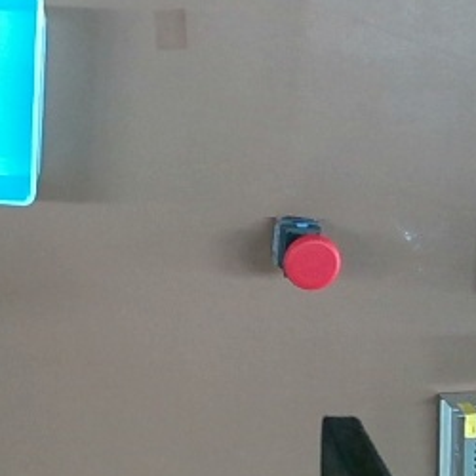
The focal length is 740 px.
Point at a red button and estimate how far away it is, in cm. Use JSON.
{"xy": [311, 259], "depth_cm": 50.0}
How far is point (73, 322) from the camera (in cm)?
58.2
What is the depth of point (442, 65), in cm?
56.2
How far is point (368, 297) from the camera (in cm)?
58.4
